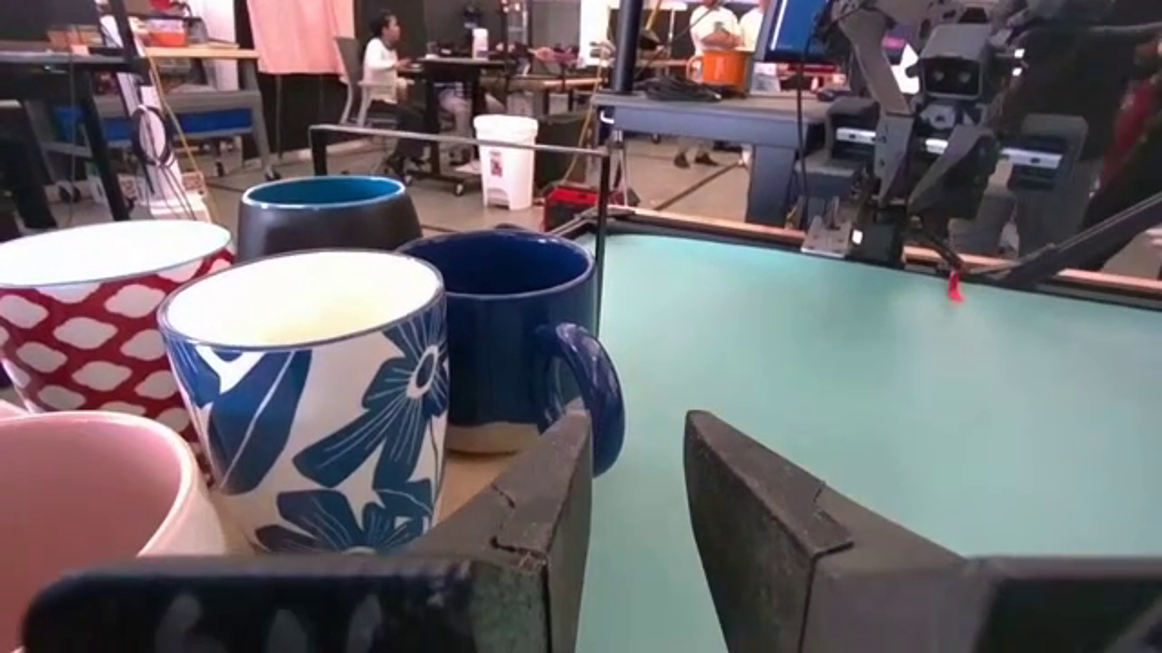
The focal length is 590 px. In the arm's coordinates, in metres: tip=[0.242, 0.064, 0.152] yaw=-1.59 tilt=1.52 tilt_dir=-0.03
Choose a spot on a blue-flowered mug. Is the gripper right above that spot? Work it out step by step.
Blue-flowered mug: pixel (320, 392)
Where the gripper would land: below the picture
Error right in the picture ≈ -0.084 m
Error up in the picture ≈ 0.052 m
Picture right, in the arm's axes = (cos(yaw), sin(yaw)) = (cos(-1.59), sin(-1.59)) = (-0.019, -1.000)
Picture up, in the arm's axes = (-sin(yaw), cos(yaw)) = (1.000, -0.019)
Move = error right * picture right + error up * picture up = -0.084 * (-0.019, -1.000) + 0.052 * (1.000, -0.019) = (0.054, 0.083) m
New position = tip + move = (0.242, 0.064) + (0.054, 0.083) = (0.296, 0.147) m
Distance to move = sqrt(0.054^2 + 0.083^2) = 0.099 m
Lined up (within 0.02 m)? 0.099 >= 0.02, so no
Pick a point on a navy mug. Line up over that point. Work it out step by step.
Navy mug: pixel (518, 336)
Where the gripper would land: below the picture
Error right in the picture ≈ -0.038 m
Error up in the picture ≈ 0.147 m
Picture right, in the arm's axes = (cos(yaw), sin(yaw)) = (cos(-1.59), sin(-1.59)) = (-0.019, -1.000)
Picture up, in the arm's axes = (-sin(yaw), cos(yaw)) = (1.000, -0.019)
Move = error right * picture right + error up * picture up = -0.038 * (-0.019, -1.000) + 0.147 * (1.000, -0.019) = (0.148, 0.035) m
New position = tip + move = (0.242, 0.064) + (0.148, 0.035) = (0.390, 0.099) m
Distance to move = sqrt(0.148^2 + 0.035^2) = 0.152 m
Lined up already (within 0.02 m)? 0.152 >= 0.02, so no
